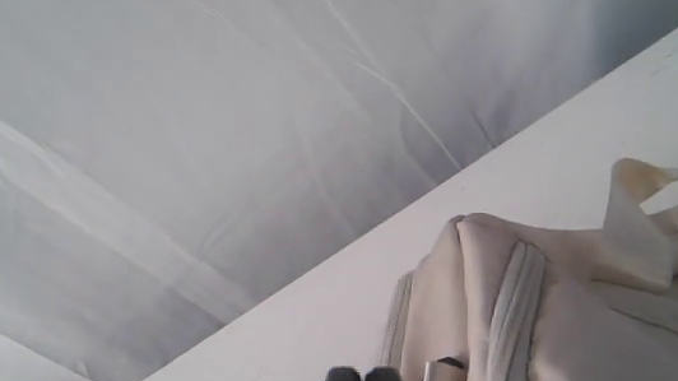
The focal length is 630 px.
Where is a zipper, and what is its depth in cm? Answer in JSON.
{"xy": [523, 283], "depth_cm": 25.9}
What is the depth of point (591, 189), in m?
0.546
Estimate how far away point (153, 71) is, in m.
0.633
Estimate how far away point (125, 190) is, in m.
0.711
